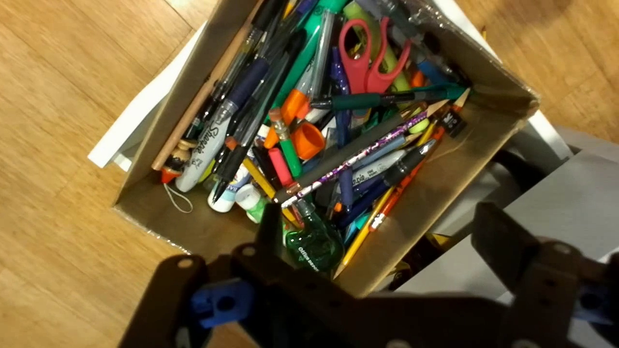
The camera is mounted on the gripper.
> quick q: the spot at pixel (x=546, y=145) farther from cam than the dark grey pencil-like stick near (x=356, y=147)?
Yes
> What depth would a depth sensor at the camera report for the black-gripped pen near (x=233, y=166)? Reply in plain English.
The z-distance from the camera to the black-gripped pen near (x=233, y=166) is 9.9 in.
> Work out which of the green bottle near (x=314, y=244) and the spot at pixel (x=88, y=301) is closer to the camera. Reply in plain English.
Comparing the green bottle near (x=314, y=244) and the spot at pixel (x=88, y=301), the smaller distance from the camera belongs to the green bottle near (x=314, y=244).
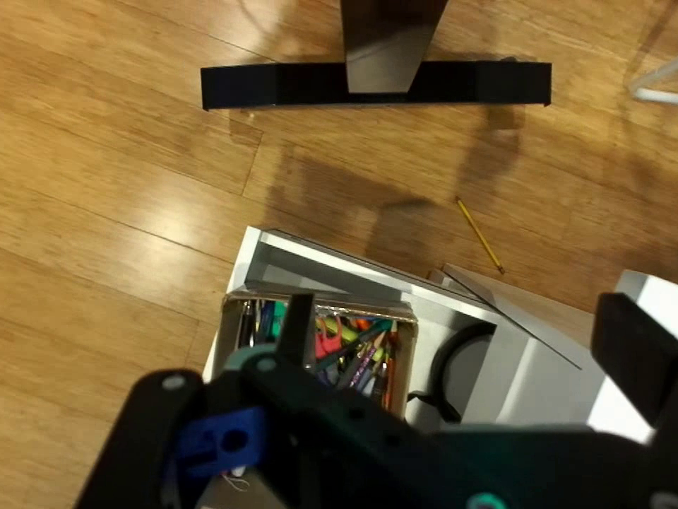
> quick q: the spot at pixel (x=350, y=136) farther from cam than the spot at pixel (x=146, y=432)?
Yes
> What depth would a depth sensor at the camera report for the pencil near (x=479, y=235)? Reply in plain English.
The z-distance from the camera to the pencil near (x=479, y=235) is 41.5 in.
